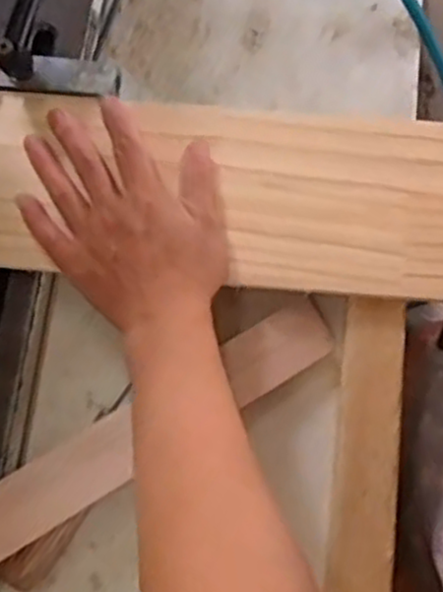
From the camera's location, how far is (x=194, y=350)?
428 mm

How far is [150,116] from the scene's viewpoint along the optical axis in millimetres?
504

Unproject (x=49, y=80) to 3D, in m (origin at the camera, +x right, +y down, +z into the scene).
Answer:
(-0.118, -0.148, 0.507)

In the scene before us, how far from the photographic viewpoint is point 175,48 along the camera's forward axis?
55.3 centimetres

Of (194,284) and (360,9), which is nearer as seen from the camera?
(194,284)

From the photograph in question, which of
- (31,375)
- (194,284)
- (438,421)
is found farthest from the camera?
(438,421)

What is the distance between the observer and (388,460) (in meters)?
0.478

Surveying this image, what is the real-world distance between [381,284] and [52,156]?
0.232m

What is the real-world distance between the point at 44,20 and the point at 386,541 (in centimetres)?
42.1

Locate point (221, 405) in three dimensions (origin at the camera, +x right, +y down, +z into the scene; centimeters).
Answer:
(0.0, 5.5, 40.1)

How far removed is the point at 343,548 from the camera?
18.21 inches

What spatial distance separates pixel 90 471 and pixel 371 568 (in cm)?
17.8

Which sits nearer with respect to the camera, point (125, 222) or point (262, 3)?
point (125, 222)

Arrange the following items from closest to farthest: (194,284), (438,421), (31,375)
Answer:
(194,284) → (31,375) → (438,421)

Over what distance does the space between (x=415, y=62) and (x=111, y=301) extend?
0.283m

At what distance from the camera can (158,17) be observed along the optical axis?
557mm

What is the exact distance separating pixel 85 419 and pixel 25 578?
9.7cm

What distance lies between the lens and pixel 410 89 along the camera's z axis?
0.534 meters

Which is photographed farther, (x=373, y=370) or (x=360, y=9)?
(x=360, y=9)

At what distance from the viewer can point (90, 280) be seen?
477mm

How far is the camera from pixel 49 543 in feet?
1.617

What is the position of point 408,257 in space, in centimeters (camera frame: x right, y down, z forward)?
(12.1, -2.5, 48.2)

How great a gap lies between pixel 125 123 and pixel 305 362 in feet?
0.653
